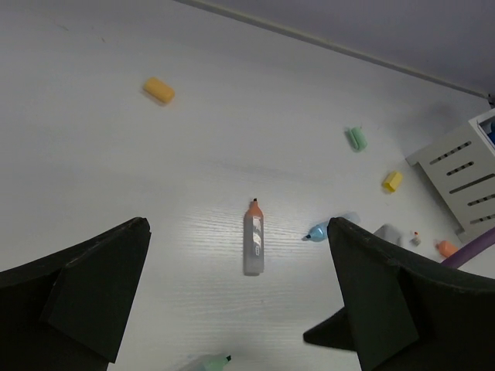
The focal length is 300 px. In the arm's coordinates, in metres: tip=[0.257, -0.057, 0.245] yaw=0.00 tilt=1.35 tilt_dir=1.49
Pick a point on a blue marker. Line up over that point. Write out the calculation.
Blue marker: at (317, 235)
Going straight down, the gripper lands at: (177, 287)
Offset right in the image ≈ 0.190 m
Offset up in the image ≈ 0.079 m
Image right, in the arm's axes = (cos(yaw), sin(yaw)) = (cos(0.00), sin(0.00)) = (1.000, 0.000)
Image up, in the arm's axes = (-sin(yaw), cos(yaw)) = (0.000, 1.000)
Move = offset right × image right + offset up × image up = 0.190 × (1.000, 0.000) + 0.079 × (0.000, 1.000) = (0.190, 0.079) m
Target = tip + move = (0.257, -0.057) + (0.190, 0.079) = (0.447, 0.022) m
Distance to move = √(0.190² + 0.079²) = 0.206 m
Lined up before the move (within 0.02 m)? 0.206 ≥ 0.02, so no
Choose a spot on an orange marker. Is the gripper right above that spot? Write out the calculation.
Orange marker: at (253, 218)
Going straight down, the gripper lands at: (177, 287)
Offset right in the image ≈ 0.091 m
Offset up in the image ≈ 0.092 m
Image right, in the arm's axes = (cos(yaw), sin(yaw)) = (cos(0.00), sin(0.00)) = (1.000, 0.000)
Image up, in the arm's axes = (-sin(yaw), cos(yaw)) = (0.000, 1.000)
Move = offset right × image right + offset up × image up = 0.091 × (1.000, 0.000) + 0.092 × (0.000, 1.000) = (0.091, 0.092) m
Target = tip + move = (0.257, -0.057) + (0.091, 0.092) = (0.348, 0.035) m
Distance to move = √(0.091² + 0.092²) = 0.129 m
Lined up (within 0.02 m)? 0.129 ≥ 0.02, so no
